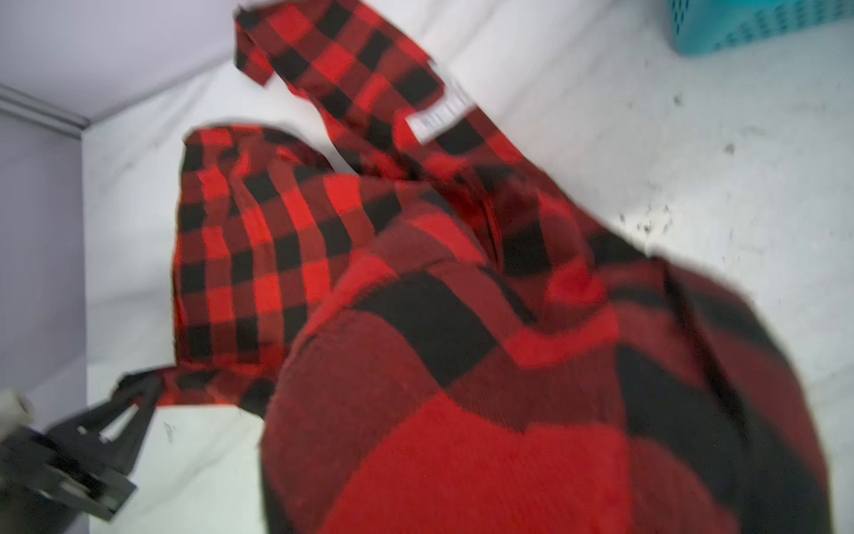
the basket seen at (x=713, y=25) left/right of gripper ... right
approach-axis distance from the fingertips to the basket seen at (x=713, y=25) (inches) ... 8
